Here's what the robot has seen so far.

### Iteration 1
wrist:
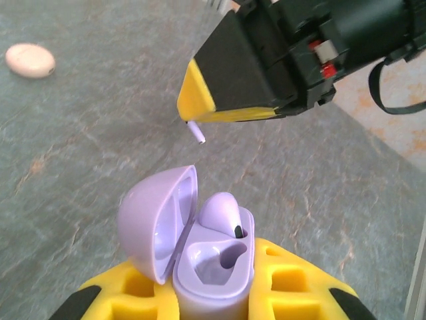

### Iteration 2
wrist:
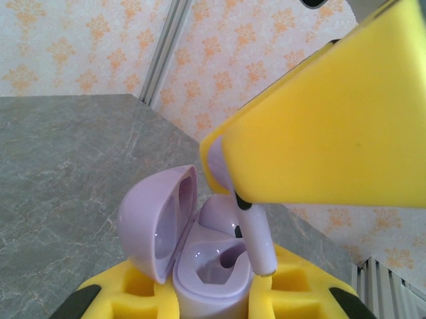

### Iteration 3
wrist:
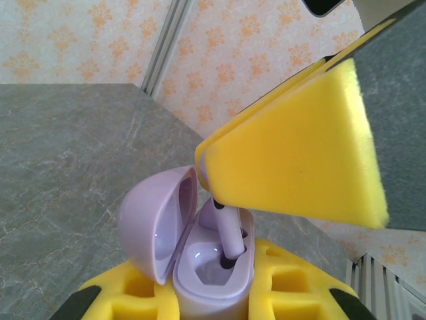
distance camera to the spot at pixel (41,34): 488 mm
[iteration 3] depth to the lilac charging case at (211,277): 69 mm
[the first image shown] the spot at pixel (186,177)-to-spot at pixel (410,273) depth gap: 246 mm
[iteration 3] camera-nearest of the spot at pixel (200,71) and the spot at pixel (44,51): the spot at pixel (44,51)
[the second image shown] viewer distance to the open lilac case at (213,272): 70 mm
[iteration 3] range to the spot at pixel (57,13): 489 mm
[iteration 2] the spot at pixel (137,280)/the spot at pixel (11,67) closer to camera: the spot at pixel (137,280)
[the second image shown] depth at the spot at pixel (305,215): 653 mm
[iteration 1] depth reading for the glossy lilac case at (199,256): 70 mm
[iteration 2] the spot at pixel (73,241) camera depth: 312 mm
